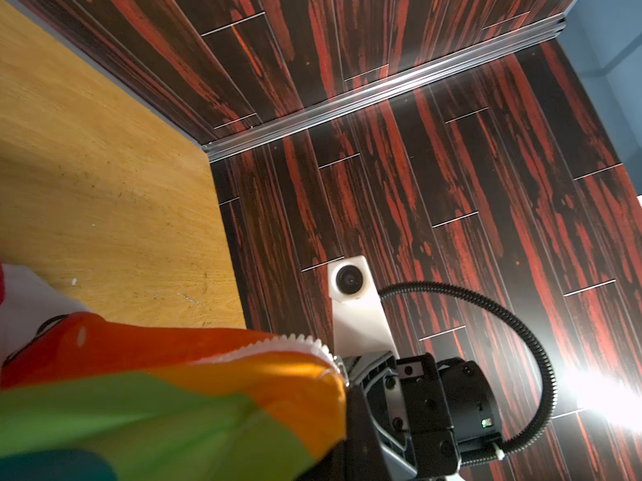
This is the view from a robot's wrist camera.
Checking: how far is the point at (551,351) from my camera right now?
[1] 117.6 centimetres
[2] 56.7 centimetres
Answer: 2
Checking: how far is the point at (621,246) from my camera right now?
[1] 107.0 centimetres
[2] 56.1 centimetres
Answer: 2
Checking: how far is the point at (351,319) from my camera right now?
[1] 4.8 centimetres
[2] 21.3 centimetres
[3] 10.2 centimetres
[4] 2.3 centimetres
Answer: 2
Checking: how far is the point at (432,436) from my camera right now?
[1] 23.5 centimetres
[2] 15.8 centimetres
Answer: 2
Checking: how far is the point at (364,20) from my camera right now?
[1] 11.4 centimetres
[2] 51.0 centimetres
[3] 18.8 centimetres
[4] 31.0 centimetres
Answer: 2
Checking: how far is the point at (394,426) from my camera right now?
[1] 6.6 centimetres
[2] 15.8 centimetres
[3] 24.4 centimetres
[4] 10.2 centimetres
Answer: 2
